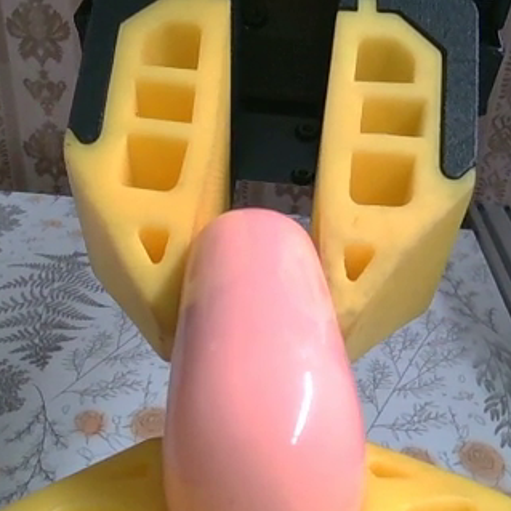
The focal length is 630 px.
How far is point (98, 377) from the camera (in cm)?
42.6
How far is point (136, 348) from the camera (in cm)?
45.5
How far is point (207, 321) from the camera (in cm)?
7.1
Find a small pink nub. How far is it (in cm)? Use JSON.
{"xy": [265, 447], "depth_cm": 5.7}
